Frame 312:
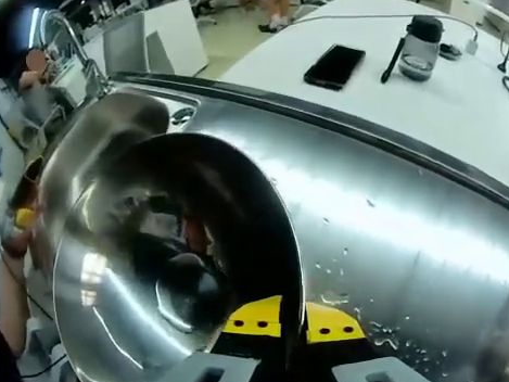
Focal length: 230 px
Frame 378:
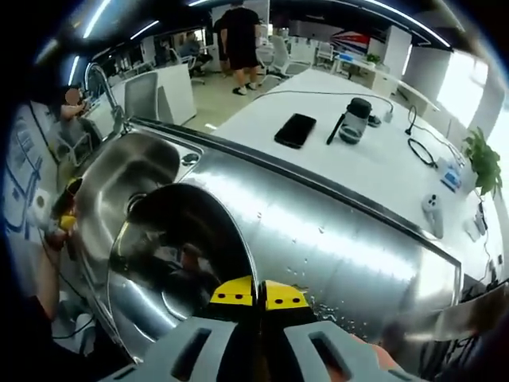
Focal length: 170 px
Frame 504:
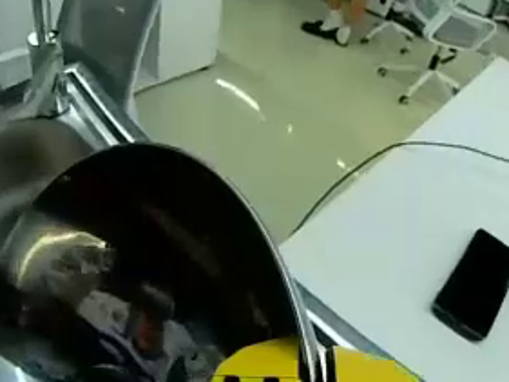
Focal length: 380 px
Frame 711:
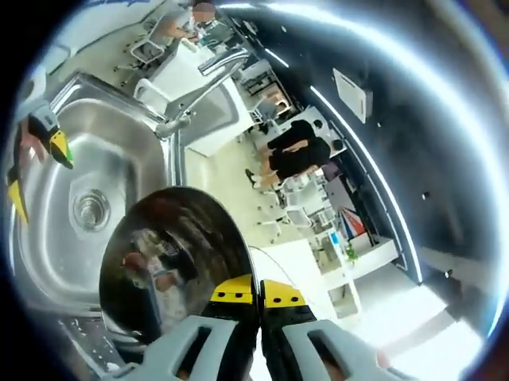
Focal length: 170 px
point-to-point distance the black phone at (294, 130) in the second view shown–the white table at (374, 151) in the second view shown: 256 millimeters.
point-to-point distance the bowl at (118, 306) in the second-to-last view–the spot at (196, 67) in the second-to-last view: 1991 millimeters.
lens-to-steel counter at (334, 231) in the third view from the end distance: 234 millimeters.
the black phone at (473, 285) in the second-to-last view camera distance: 391 millimeters.
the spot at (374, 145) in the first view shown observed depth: 221 millimeters.
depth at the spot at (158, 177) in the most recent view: 361 millimeters.
